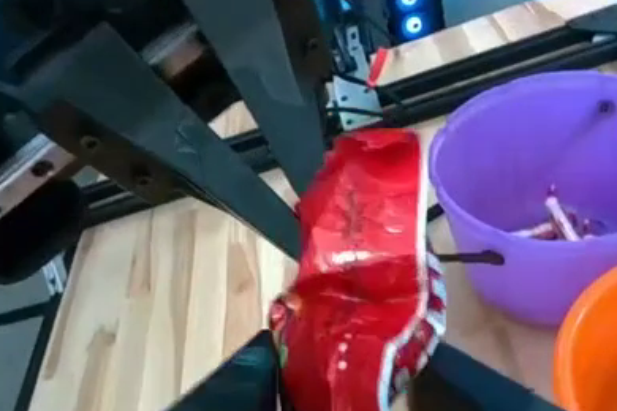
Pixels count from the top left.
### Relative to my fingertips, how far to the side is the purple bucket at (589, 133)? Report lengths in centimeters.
right: 22.1 centimeters

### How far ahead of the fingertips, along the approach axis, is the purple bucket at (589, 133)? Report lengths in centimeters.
approximately 33.4 centimeters

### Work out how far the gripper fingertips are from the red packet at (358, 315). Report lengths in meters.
approximately 0.024 meters

